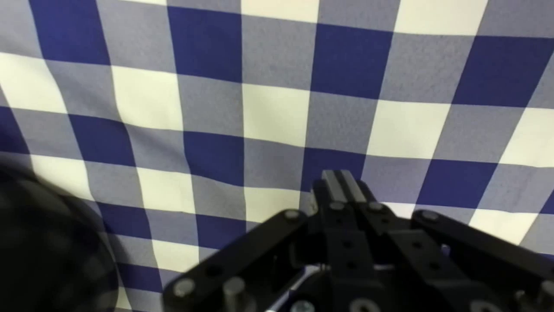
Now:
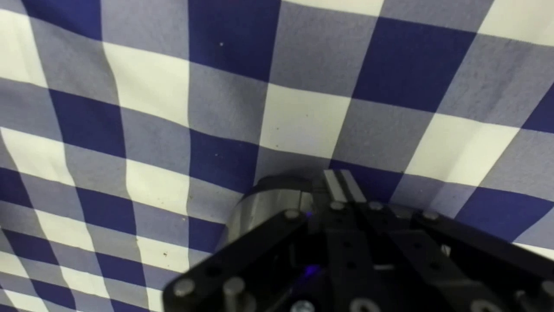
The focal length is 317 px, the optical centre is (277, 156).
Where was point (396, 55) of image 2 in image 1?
[442, 177]
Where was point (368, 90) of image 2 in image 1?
[424, 198]
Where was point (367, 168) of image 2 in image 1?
hidden
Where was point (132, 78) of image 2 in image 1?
[256, 202]
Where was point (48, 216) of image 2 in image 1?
hidden
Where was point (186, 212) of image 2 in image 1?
hidden
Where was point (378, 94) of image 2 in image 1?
[431, 200]
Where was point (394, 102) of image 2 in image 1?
[443, 204]
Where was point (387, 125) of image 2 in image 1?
hidden
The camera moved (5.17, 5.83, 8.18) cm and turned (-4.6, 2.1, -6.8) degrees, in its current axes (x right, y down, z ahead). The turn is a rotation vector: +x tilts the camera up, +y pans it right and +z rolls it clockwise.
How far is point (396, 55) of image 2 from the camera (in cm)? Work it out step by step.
In image 1: (442, 177)
Lens distortion: small
With the camera's turn undone = (442, 177) rotated by (4.6, -2.1, 6.8) degrees = (425, 170)
Shift in y = 170 - 55 = 115 px
Pixels from centre = 170 - 156 = 14 px
Depth = (focal length * move down - pixels from centre * move ahead) / shift = (317 * 5.83 - 14 * 8.18) / 115 = (1848.11 - 114.52) / 115 = 1733.59 / 115 = 15.1 cm
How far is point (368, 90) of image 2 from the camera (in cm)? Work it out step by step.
In image 1: (424, 198)
Lens distortion: small
With the camera's turn undone = (424, 198) rotated by (4.6, -2.1, 6.8) degrees = (405, 188)
Shift in y = 188 - 90 = 98 px
Pixels from centre = 188 - 156 = 32 px
Depth = (focal length * move down - pixels from centre * move ahead) / shift = (317 * 5.83 - 32 * 8.18) / 98 = (1848.11 - 261.76) / 98 = 1586.35 / 98 = 16.2 cm
